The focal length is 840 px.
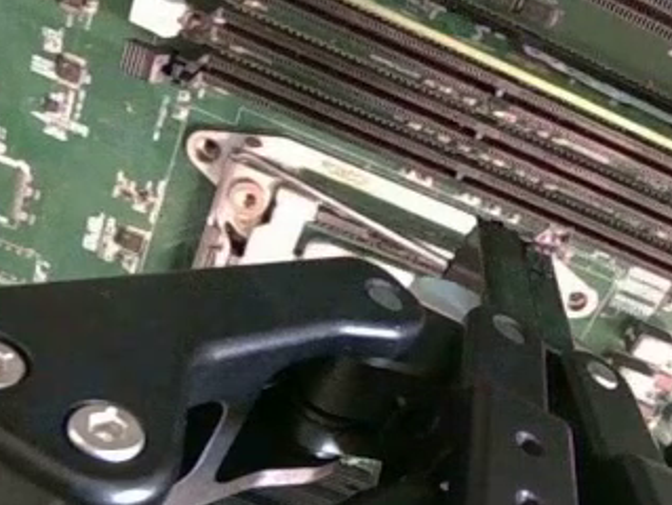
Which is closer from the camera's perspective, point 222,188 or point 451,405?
point 451,405

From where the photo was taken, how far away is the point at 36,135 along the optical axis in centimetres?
20.0

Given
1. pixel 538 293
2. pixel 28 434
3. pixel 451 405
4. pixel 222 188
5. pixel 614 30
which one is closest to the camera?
pixel 28 434

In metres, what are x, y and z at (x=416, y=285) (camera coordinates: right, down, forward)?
(0.013, 0.005, 0.131)

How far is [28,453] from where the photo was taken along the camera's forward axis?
0.224ft

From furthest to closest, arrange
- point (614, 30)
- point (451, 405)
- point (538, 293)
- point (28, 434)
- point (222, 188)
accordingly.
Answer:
point (222, 188), point (614, 30), point (538, 293), point (451, 405), point (28, 434)

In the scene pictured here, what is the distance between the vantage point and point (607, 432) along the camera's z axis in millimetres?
104

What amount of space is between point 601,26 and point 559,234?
47 mm

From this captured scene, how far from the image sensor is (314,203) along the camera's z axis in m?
0.190

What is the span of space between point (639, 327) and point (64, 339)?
15.5 cm

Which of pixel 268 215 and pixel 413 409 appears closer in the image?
pixel 413 409

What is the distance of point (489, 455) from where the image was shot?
0.271ft

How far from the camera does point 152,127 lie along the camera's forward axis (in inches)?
7.71

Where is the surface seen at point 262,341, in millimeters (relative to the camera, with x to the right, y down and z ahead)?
(-8, 10, 94)

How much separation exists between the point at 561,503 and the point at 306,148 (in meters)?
0.125

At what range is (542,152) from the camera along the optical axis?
18.1 centimetres

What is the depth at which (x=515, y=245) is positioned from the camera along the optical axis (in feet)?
0.495

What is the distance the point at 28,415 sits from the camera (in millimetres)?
71

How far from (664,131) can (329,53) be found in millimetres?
70

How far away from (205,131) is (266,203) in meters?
0.020

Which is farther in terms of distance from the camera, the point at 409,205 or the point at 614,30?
the point at 409,205

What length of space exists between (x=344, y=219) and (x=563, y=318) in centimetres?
7.3

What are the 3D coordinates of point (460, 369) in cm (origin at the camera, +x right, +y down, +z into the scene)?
(1.6, 1.5, 10.7)
